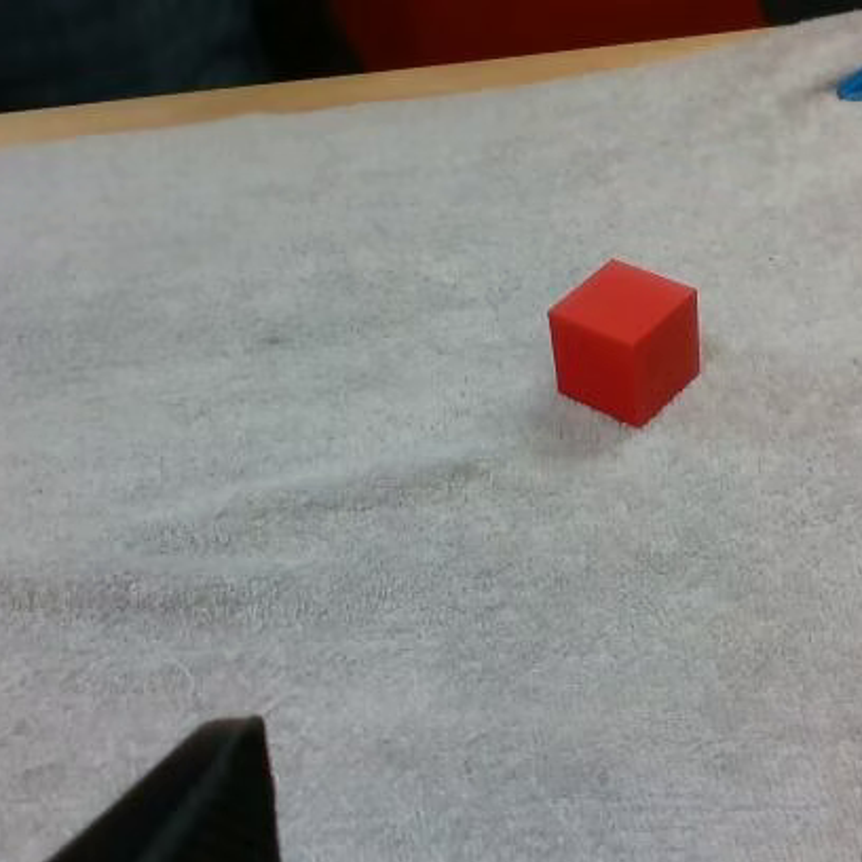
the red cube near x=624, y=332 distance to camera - 45.2 cm
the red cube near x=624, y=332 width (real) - 6.1 cm
